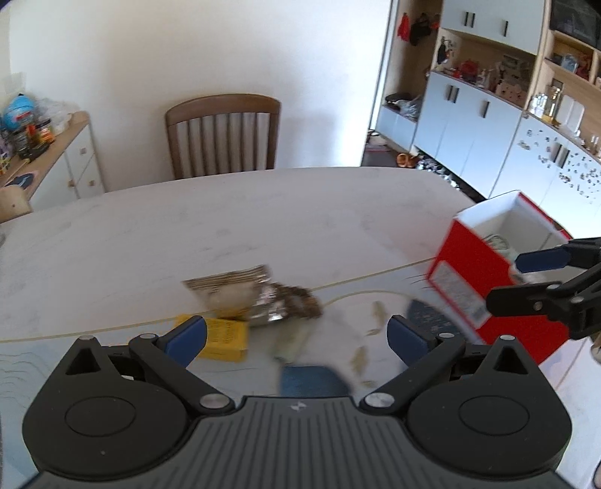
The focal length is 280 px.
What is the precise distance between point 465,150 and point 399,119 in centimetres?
88.7

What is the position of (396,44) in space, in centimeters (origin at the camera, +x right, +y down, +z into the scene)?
(104.8, -218.7, 226.4)

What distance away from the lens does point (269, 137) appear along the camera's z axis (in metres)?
1.076

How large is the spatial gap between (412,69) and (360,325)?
10.782 ft

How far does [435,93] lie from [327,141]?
1591mm

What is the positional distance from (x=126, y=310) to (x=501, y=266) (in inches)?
17.11

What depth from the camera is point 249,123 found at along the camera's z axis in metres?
1.043

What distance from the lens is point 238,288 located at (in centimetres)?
24.5

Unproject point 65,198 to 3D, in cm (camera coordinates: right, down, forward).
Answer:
(-67.4, -15.1, 59.9)

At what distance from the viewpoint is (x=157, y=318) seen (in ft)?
0.932

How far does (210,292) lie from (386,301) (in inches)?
8.31

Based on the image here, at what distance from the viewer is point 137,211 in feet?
1.372

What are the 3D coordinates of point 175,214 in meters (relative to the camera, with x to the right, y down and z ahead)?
(-0.195, -0.058, 0.420)

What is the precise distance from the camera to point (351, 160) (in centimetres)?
143.7

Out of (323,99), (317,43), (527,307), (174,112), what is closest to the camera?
(527,307)

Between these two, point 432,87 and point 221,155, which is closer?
point 221,155

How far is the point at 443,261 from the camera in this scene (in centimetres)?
33.1

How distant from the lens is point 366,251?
1.315 ft

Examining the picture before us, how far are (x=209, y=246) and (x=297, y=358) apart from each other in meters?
0.197

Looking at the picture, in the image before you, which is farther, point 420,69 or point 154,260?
point 420,69

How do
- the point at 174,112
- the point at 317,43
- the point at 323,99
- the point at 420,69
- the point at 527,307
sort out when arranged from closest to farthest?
1. the point at 527,307
2. the point at 174,112
3. the point at 317,43
4. the point at 323,99
5. the point at 420,69

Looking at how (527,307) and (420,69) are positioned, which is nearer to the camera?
(527,307)

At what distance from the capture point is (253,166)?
1.165 meters
